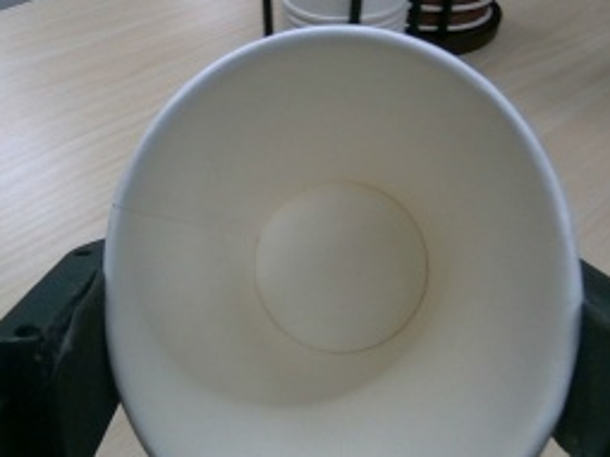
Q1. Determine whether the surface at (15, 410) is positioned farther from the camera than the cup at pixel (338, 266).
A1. nope

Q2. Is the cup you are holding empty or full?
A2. Empty

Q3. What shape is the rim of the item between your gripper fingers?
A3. Round, like a circle

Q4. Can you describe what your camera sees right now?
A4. A white cup is held between two dark gripper fingers above a light wood-grain table, with its inside facing the camera and a dark rack holding white and brown items behind it.

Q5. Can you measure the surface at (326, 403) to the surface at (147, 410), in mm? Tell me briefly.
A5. I'd say 34mm.

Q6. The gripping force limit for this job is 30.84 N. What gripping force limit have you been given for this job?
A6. The gripping force limit is 30.84 N.

